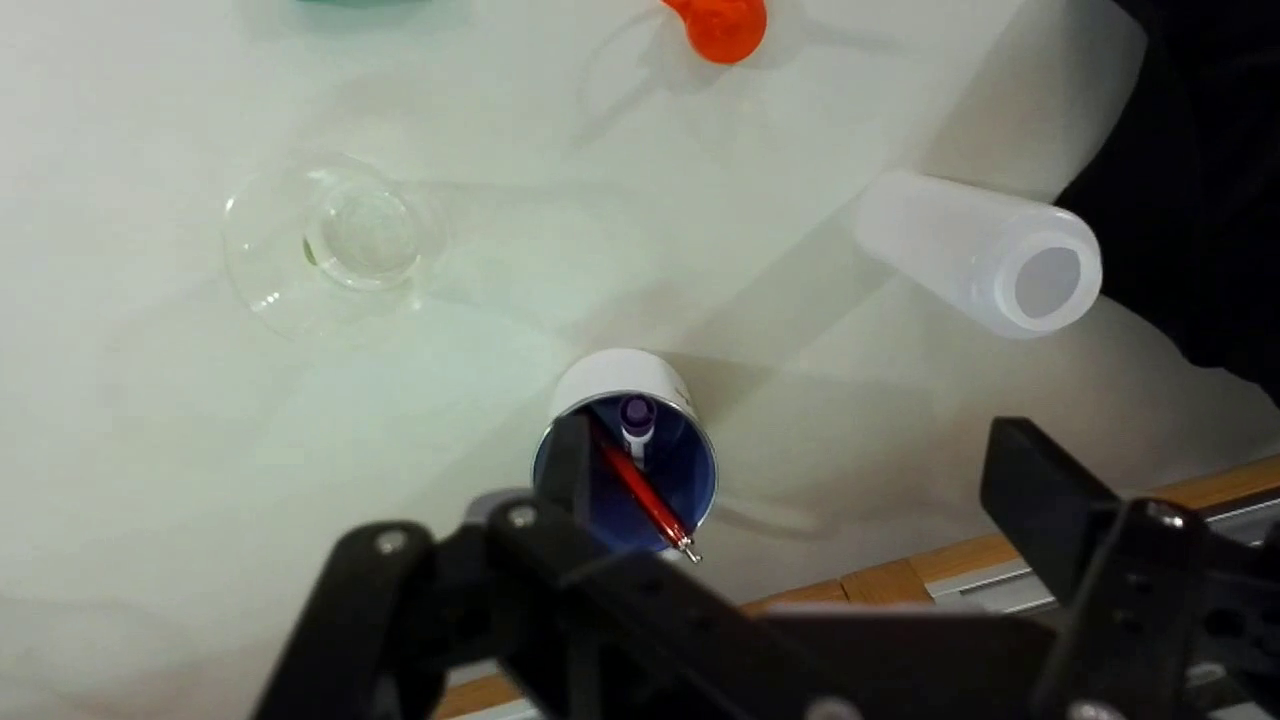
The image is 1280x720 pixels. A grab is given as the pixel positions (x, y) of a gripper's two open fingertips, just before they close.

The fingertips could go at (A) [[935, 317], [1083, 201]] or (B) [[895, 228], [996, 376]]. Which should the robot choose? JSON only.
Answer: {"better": "A", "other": "slips"}

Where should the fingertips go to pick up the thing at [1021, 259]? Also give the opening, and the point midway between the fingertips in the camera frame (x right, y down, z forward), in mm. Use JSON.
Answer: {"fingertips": [[965, 346], [1051, 177]], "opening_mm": 76, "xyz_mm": [153, -42, 312]}

